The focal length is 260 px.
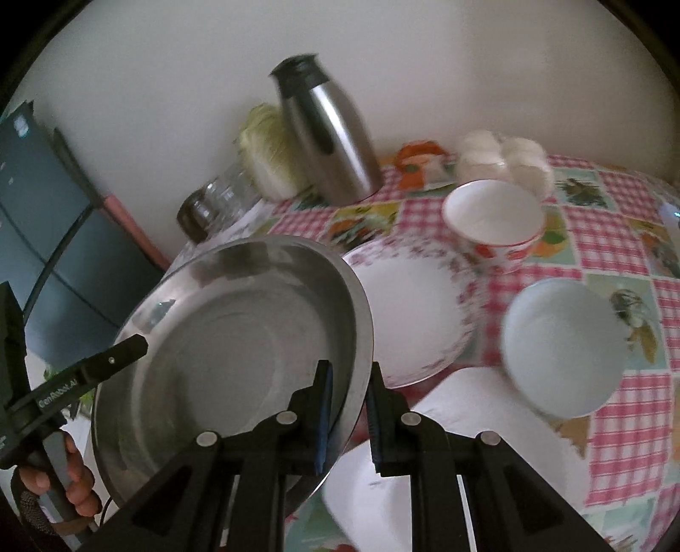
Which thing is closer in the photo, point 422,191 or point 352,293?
point 352,293

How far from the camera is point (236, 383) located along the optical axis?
0.526 feet

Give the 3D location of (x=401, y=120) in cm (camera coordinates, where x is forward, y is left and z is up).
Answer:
(43.9, -11.8, 37.0)

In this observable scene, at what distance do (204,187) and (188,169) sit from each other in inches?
9.71

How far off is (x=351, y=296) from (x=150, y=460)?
0.621 feet

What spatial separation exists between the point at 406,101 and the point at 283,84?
0.830ft

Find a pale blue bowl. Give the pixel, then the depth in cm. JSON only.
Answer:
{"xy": [560, 344], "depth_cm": 15.9}

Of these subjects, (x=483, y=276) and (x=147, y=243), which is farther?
(x=147, y=243)

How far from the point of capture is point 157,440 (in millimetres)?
138

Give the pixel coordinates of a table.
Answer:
(616, 238)

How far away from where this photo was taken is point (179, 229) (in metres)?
1.056

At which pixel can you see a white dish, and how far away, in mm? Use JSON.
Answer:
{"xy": [517, 418], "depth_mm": 148}

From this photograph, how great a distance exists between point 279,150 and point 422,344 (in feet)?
1.357

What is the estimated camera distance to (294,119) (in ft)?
1.106

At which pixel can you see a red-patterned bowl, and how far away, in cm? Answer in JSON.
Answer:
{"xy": [492, 217], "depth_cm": 27.2}

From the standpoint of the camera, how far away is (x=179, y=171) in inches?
28.95

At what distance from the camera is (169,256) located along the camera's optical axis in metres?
1.344

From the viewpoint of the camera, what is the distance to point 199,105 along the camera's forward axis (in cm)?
50.0

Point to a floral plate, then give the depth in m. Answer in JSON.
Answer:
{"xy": [416, 314], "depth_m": 0.255}

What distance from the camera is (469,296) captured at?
22.8cm

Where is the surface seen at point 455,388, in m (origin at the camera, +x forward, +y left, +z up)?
(0.179, -0.085, -0.068)

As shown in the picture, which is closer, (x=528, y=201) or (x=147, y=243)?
(x=528, y=201)
